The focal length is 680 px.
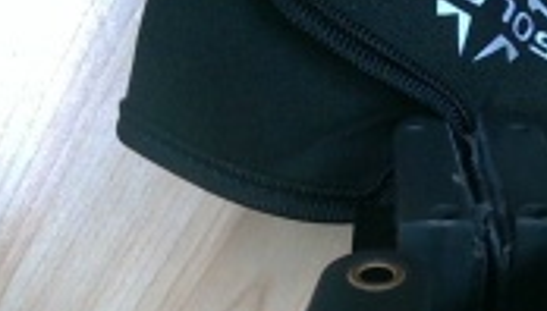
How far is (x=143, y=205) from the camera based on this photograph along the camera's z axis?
16.5cm

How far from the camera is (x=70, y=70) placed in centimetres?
16.5

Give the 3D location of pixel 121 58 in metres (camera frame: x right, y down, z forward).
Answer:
(-0.033, -0.022, 0.165)

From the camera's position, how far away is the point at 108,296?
0.165 metres

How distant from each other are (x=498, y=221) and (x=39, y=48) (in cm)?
11.6

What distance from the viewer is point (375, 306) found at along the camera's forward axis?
7.3 centimetres

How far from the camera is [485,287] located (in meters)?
0.088

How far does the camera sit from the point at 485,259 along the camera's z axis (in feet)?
0.288

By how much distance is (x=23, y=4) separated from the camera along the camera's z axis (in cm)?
16.6

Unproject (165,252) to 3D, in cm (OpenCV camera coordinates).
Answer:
(-2.4, 2.3, 16.4)

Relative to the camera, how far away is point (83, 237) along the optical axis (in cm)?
16.5

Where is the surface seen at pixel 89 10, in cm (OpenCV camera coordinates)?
(-3.9, -3.2, 16.5)

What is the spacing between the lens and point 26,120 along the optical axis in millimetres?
166
